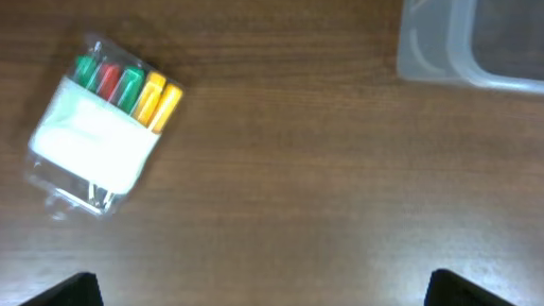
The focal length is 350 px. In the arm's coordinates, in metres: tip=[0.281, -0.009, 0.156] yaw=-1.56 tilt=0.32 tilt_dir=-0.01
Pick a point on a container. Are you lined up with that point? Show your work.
Container: at (502, 32)
Where the gripper would land: (263, 183)
Offset right in the image ~ 0.171 m
Offset up in the image ~ 0.112 m
Image right, in the arm's axes = (cos(yaw), sin(yaw)) = (cos(-1.56), sin(-1.56)) = (0.011, -1.000)
Image up, in the arm's axes = (-sin(yaw), cos(yaw)) = (1.000, 0.011)
Move = offset right * image right + offset up * image up = 0.171 * (0.011, -1.000) + 0.112 * (1.000, 0.011) = (0.114, -0.170) m
Goal = tip + move = (0.281, -0.009) + (0.114, -0.170) = (0.395, -0.179) m
Distance to move = sqrt(0.114**2 + (-0.170)**2) = 0.205 m
Lined up (within 0.02 m)? 0.205 >= 0.02, so no
